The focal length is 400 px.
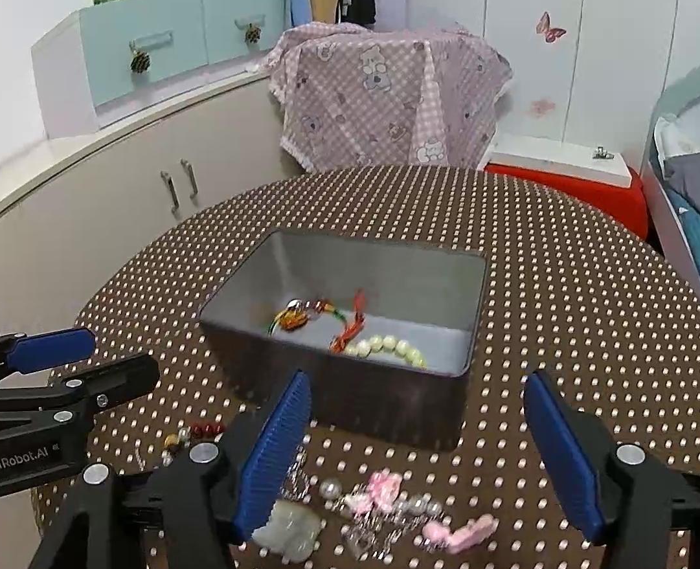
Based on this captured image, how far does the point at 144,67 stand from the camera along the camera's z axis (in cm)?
73.8

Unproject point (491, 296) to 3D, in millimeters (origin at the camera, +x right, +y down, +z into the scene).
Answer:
(106, 10, 289)

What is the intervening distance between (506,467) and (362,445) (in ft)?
0.256

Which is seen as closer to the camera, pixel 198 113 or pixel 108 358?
pixel 108 358

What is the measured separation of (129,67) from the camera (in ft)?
2.389

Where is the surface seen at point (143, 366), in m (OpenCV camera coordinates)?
(-0.095, 0.037, 0.162)

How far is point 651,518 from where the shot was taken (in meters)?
0.045

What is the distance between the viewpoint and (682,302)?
25.1 centimetres

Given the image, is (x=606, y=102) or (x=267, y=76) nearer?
(x=267, y=76)

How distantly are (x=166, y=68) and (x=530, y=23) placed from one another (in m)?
1.326

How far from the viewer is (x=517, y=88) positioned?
140.9 cm

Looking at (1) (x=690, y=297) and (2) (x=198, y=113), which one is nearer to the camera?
(1) (x=690, y=297)

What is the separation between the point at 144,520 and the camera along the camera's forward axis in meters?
0.065

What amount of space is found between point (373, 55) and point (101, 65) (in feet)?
2.274

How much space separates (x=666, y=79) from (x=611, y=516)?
1.766 m

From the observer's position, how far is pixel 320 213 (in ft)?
1.362

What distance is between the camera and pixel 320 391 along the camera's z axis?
0.197 m

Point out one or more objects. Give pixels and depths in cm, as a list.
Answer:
- tin (346,319): 28.4 cm
